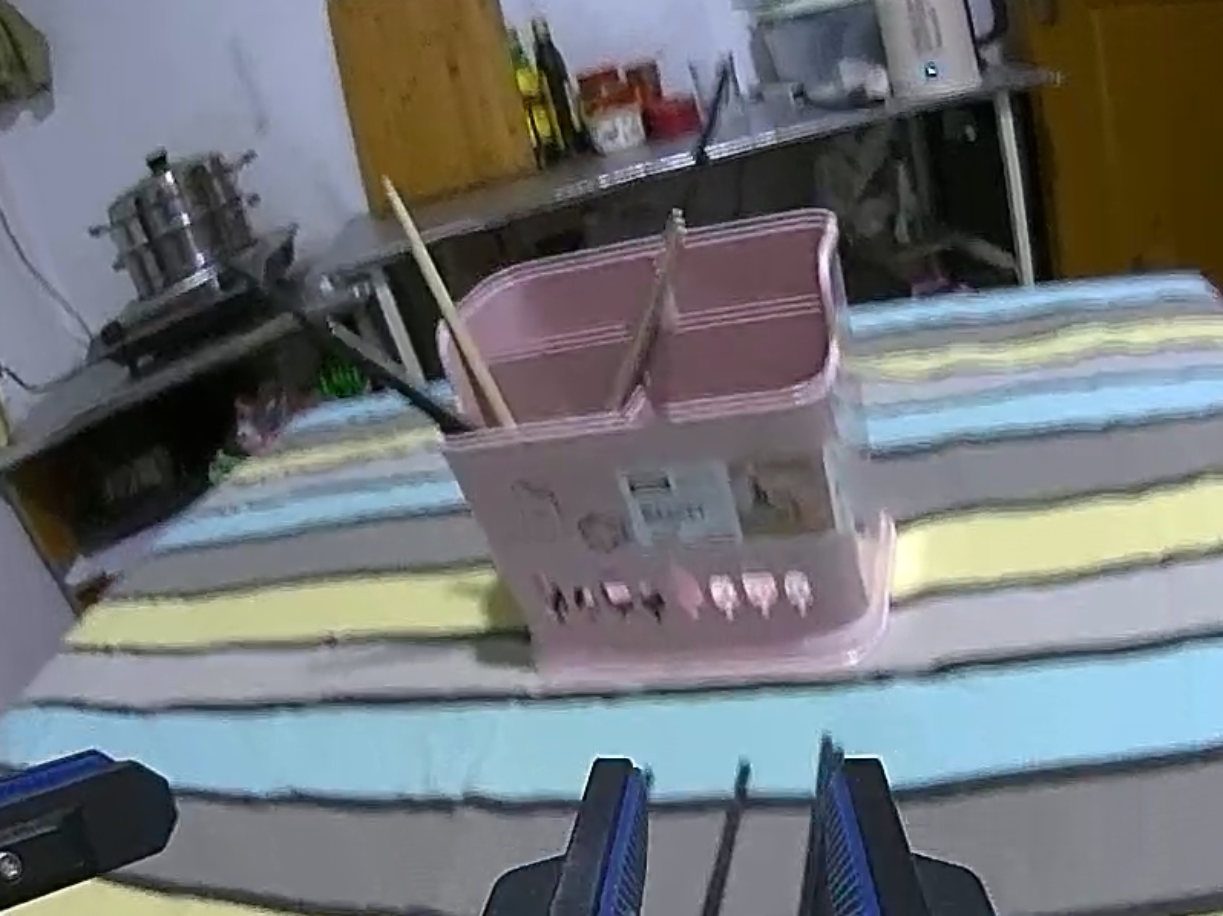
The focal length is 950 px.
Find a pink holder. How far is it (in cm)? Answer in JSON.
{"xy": [687, 530], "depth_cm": 32.7}
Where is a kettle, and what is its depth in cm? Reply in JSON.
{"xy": [926, 19], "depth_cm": 123.9}
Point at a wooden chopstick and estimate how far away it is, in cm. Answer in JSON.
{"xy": [483, 379], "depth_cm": 35.4}
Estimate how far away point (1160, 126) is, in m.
1.500
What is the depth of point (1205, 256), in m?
1.661
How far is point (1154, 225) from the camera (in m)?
1.596
